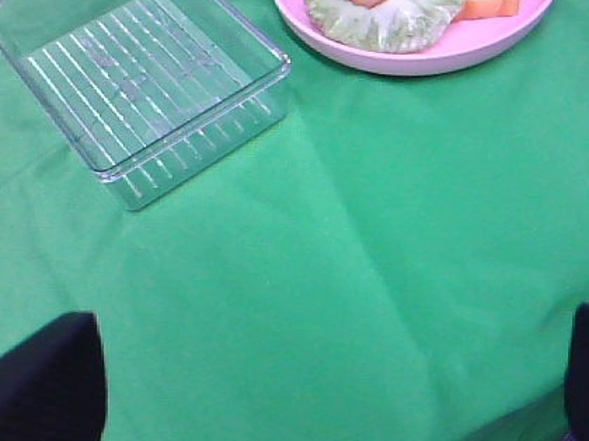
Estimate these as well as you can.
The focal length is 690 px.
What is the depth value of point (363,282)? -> The camera is 38.4 cm from point (363,282).
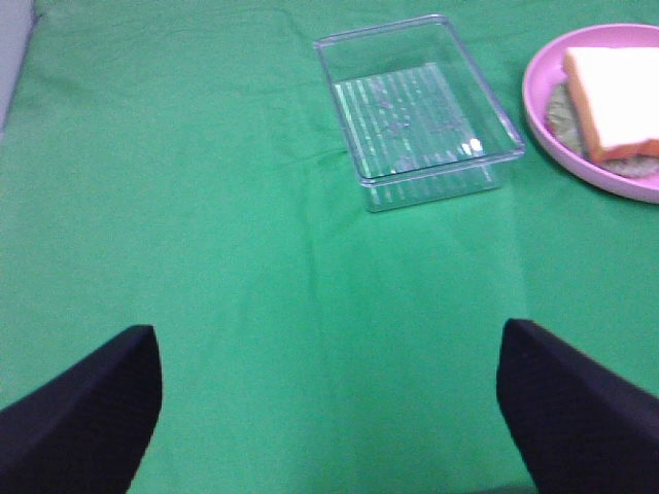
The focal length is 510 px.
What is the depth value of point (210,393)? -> The camera is 35.1 cm from point (210,393).
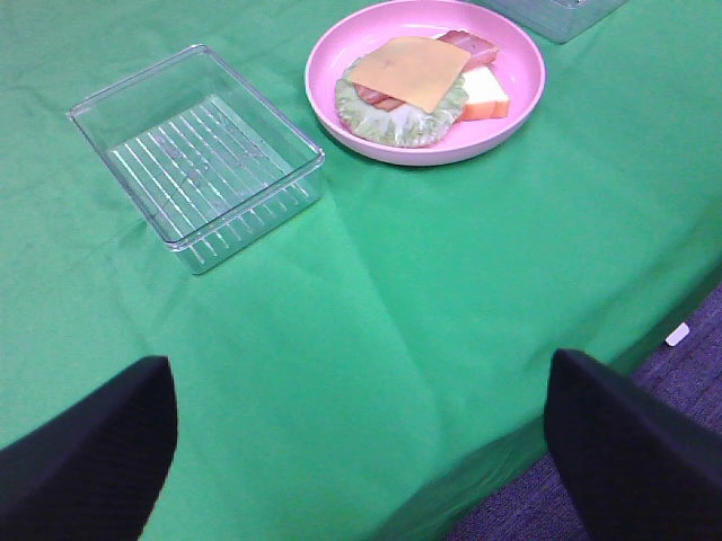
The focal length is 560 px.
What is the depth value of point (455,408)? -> The camera is 35.0 cm from point (455,408).
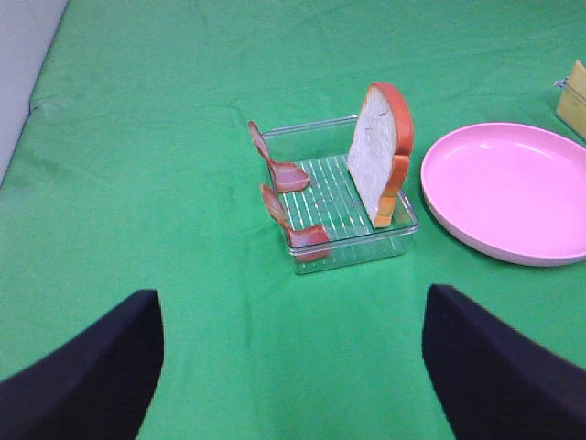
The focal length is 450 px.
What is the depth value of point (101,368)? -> The camera is 8.5 cm from point (101,368).
